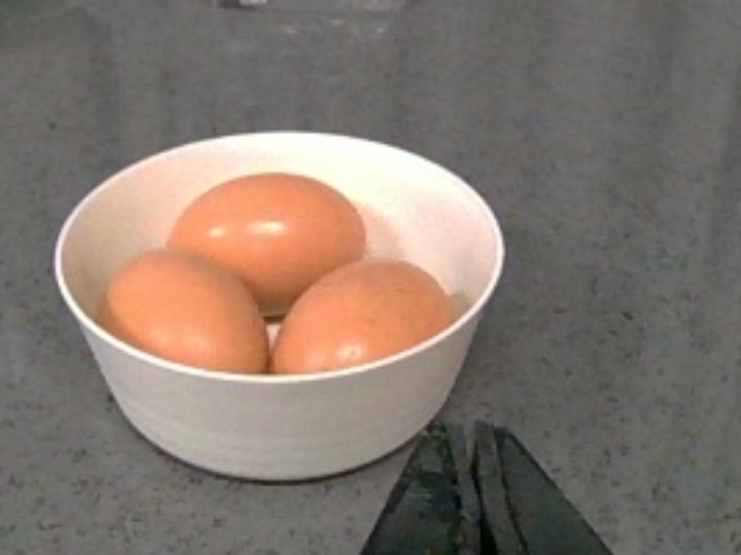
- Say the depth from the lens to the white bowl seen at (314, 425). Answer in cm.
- 26.6 cm.
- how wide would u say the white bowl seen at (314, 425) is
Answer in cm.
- 10.9 cm.
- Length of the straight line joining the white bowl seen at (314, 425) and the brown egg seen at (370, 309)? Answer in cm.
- 3.3 cm.
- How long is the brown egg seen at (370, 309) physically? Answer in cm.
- 4.5 cm.
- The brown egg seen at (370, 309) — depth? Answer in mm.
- 278 mm.
